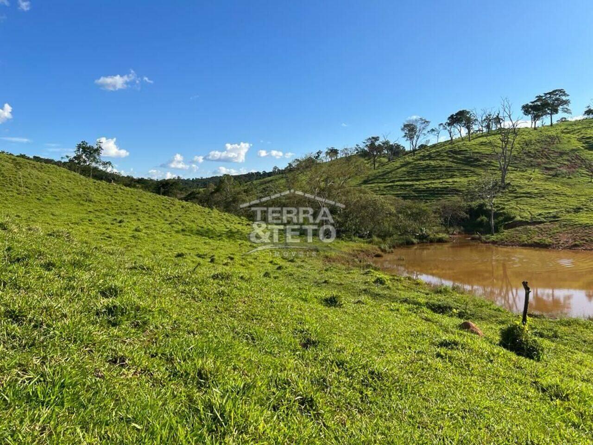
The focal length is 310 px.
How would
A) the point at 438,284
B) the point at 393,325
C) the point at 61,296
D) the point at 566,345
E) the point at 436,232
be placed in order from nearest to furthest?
the point at 61,296
the point at 393,325
the point at 566,345
the point at 438,284
the point at 436,232

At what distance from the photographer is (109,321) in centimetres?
447

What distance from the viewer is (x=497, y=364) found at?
20.9 ft

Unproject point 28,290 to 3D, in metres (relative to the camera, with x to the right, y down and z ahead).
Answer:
(-4.14, 1.05, 4.73)

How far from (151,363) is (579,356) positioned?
1111cm

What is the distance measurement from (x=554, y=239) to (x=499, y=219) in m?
9.89

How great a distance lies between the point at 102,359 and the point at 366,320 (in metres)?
6.57

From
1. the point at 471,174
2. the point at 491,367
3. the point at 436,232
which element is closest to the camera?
the point at 491,367

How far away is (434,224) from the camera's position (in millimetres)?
43906

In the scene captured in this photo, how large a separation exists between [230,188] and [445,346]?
61.9m

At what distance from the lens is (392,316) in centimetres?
955

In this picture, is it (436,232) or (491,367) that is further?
(436,232)

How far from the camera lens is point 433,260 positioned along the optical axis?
95.3 ft

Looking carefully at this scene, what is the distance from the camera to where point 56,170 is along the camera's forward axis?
34500mm

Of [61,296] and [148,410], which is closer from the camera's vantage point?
[148,410]

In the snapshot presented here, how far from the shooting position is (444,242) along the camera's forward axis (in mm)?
40500

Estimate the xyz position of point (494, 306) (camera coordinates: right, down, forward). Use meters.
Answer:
(9.52, 4.04, 14.77)

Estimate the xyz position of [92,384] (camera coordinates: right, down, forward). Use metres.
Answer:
(-2.02, 1.61, 3.04)

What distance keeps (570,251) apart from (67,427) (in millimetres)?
40955

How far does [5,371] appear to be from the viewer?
2.90 metres

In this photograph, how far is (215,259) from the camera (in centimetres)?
1747

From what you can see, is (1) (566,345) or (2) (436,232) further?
(2) (436,232)

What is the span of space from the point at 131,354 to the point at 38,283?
265 cm
